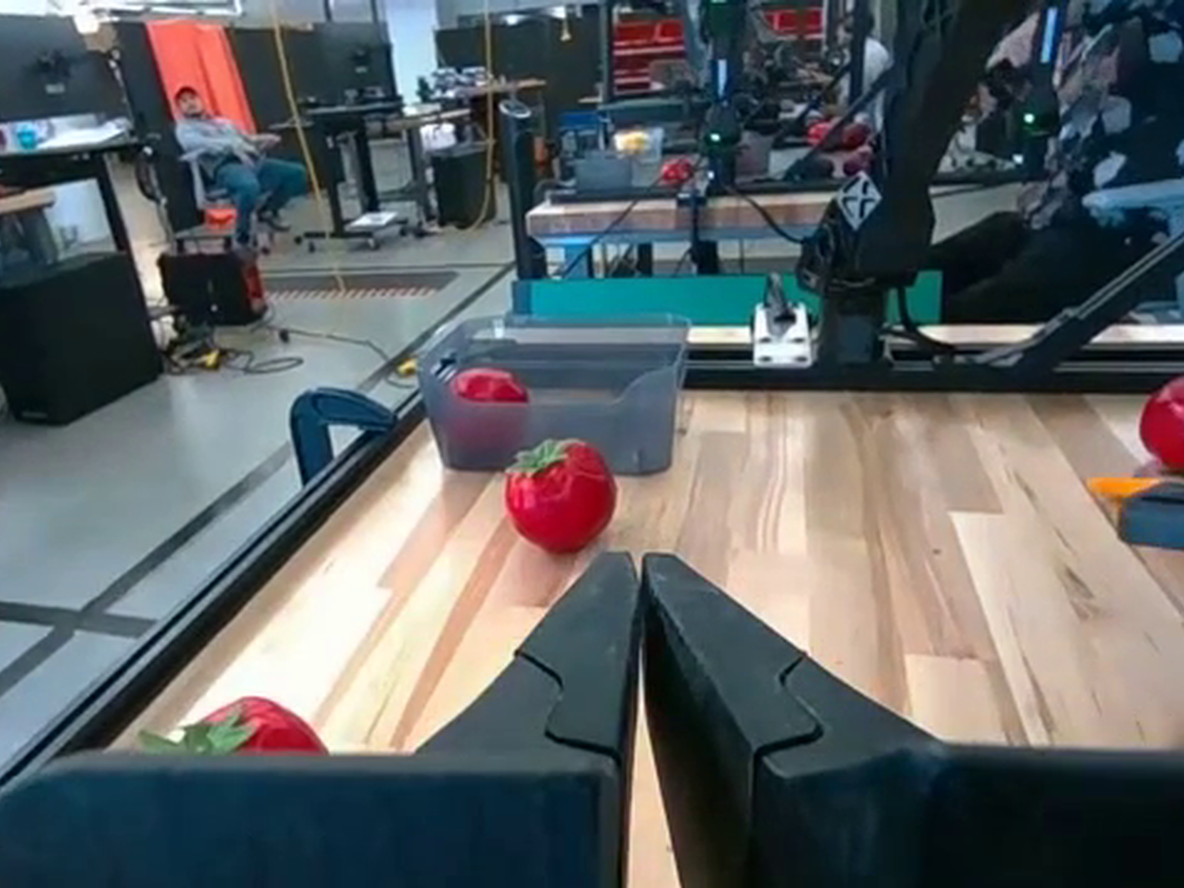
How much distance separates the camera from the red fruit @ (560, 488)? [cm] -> 47.1 centimeters
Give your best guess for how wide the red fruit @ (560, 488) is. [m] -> 0.062 meters
